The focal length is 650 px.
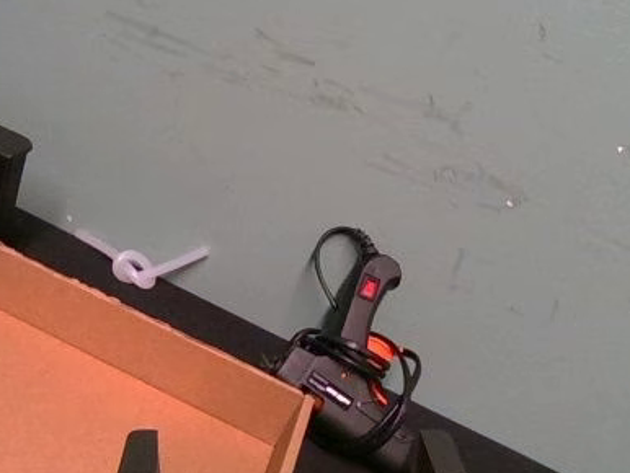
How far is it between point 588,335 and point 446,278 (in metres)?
0.090

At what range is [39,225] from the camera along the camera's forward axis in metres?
0.454

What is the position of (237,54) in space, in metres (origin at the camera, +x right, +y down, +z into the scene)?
(-0.047, -0.110, 0.391)

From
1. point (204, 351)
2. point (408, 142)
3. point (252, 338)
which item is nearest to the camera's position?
point (204, 351)

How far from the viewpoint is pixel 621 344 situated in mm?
392

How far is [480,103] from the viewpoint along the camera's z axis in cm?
36.8

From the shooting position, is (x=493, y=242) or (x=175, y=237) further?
(x=175, y=237)

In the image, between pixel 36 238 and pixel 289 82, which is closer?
pixel 289 82

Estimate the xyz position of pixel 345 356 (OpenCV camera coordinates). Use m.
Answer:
(0.017, 0.068, 0.364)

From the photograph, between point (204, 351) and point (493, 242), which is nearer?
point (204, 351)

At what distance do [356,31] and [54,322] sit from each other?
238mm

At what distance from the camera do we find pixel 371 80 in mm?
377

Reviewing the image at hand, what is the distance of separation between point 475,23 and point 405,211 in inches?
4.41

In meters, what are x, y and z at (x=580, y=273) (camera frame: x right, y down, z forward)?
(0.153, 0.022, 0.384)

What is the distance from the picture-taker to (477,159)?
14.87 inches

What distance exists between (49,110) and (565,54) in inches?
12.79

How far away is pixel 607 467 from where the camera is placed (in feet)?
1.380

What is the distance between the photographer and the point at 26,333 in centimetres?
34.9

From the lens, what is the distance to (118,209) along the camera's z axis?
0.444 m

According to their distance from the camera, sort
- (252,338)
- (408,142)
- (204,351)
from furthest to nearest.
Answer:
(252,338)
(408,142)
(204,351)

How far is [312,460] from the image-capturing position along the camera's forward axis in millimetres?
352

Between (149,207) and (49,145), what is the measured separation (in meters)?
0.085

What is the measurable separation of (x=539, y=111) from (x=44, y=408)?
0.998ft
